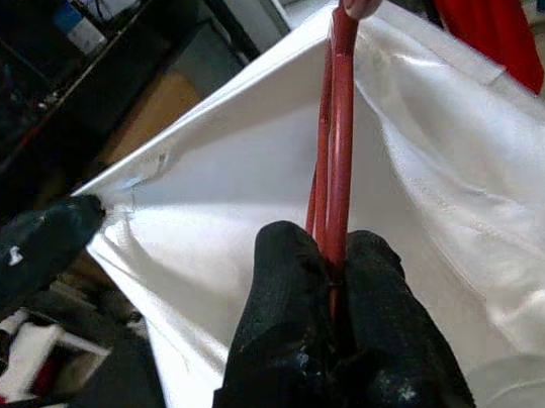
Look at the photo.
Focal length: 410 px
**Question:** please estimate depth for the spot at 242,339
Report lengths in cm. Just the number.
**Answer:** 6.2

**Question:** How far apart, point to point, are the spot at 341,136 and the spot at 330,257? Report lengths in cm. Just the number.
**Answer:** 2.4

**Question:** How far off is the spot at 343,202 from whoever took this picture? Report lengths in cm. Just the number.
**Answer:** 8.1

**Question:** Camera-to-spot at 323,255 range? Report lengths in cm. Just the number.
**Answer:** 8.1

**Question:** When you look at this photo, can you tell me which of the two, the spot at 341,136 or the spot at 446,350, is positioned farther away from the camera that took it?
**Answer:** spot at 341,136

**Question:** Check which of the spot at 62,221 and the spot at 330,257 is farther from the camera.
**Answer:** spot at 62,221

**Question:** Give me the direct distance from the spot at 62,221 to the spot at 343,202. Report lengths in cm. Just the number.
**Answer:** 17.0

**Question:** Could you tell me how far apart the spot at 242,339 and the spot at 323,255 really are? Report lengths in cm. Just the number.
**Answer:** 2.6

